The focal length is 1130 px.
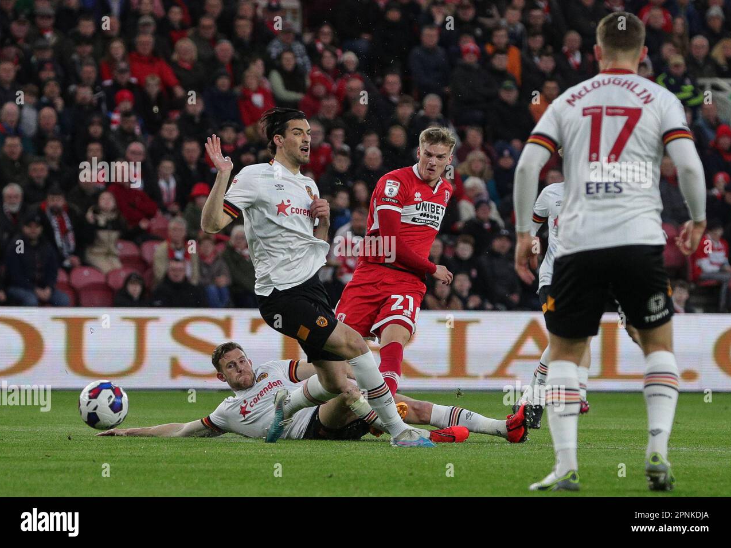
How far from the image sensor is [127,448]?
7.69 meters

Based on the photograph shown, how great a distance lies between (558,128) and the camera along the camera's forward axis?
18.3 feet

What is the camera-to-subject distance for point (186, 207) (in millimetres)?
15904

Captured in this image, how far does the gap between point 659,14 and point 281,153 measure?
1325 cm

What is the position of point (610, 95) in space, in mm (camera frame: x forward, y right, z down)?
(5524, 1203, -876)

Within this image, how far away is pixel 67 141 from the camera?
15911 mm

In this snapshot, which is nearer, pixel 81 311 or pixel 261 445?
pixel 261 445

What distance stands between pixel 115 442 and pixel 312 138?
8.76 m

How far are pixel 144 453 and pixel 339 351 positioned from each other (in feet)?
4.73

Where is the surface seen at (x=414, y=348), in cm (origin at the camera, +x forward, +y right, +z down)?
(1452, 63, 96)

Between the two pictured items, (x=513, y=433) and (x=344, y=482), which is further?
(x=513, y=433)

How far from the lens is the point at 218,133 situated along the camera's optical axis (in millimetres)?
16483

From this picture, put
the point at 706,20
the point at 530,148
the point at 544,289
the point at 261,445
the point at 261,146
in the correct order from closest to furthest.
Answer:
the point at 530,148 < the point at 261,445 < the point at 544,289 < the point at 261,146 < the point at 706,20

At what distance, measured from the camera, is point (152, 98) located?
16607 mm

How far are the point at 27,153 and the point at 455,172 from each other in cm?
626

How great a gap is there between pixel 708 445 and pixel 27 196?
10.1m

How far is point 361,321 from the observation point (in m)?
8.86

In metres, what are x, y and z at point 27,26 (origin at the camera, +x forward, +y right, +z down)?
(17.06, -5.12, -3.76)

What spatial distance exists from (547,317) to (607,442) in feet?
10.6

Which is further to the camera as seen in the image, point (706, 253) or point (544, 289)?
point (706, 253)

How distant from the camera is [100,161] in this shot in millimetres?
15614

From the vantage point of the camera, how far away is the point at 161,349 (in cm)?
1426

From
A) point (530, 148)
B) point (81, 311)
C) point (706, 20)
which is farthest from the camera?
point (706, 20)
